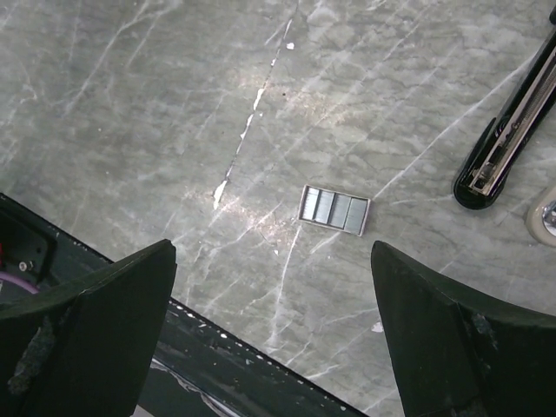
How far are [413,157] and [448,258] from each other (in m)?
0.082

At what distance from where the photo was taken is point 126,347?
10.4 centimetres

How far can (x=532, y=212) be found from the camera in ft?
0.788

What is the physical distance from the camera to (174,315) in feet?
1.082

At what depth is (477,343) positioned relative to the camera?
6.6 centimetres

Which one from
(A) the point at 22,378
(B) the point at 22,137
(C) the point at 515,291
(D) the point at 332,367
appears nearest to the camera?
(A) the point at 22,378

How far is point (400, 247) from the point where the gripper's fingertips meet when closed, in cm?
15.6

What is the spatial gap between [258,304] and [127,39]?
0.929 feet

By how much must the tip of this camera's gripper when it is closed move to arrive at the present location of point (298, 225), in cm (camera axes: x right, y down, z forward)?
(1.7, -0.2, 14.3)

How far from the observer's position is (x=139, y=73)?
1.075 feet

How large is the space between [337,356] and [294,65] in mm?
248

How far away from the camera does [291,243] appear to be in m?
0.295

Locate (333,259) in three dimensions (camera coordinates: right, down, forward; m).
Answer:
(0.041, 0.044, 0.285)

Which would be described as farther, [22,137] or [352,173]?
[22,137]

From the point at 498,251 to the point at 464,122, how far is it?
99 mm

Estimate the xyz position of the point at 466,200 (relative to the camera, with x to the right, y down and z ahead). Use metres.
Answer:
(0.124, -0.004, 0.232)

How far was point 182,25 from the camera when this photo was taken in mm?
312

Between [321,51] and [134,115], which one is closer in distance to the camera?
[321,51]

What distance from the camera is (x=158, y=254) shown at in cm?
13.0

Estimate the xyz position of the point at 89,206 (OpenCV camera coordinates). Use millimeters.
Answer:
(-203, 0, 354)

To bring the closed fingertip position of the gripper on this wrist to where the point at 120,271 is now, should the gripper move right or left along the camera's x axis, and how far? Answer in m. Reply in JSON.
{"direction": "left", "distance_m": 0.045}

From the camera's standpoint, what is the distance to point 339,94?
277 millimetres

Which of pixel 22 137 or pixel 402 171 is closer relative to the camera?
pixel 402 171

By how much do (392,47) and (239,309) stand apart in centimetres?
25.6

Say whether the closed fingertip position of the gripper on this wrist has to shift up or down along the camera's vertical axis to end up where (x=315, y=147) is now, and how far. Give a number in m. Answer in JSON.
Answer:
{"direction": "up", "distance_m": 0.068}

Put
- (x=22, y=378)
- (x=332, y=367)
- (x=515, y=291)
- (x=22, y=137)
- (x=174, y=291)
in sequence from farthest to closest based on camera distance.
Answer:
(x=22, y=137), (x=174, y=291), (x=332, y=367), (x=515, y=291), (x=22, y=378)
